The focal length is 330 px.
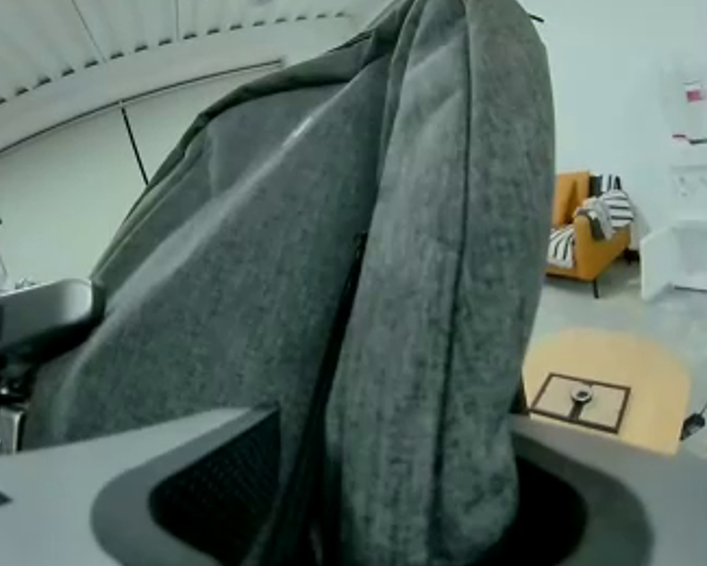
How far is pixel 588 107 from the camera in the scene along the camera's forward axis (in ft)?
5.26

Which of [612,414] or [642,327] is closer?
[612,414]

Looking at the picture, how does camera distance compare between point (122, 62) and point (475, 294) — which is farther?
point (122, 62)

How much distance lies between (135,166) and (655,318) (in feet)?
12.46

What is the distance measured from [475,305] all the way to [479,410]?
0.03m

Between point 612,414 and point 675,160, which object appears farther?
point 675,160

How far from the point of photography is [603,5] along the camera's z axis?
3.911ft

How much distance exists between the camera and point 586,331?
86.5cm

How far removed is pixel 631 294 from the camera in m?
1.50

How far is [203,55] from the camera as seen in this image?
237.9 centimetres

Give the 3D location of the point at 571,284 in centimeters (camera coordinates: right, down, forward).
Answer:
(137.6, 2.7, 184.0)

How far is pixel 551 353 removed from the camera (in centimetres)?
85.4

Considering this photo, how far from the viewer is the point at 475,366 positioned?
0.267 feet

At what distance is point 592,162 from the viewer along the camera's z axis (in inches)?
68.77

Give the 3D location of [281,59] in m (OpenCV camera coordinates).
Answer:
(-0.706, -2.077, 2.670)

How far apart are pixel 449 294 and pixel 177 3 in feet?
9.44

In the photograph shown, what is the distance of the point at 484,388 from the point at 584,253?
6.312ft
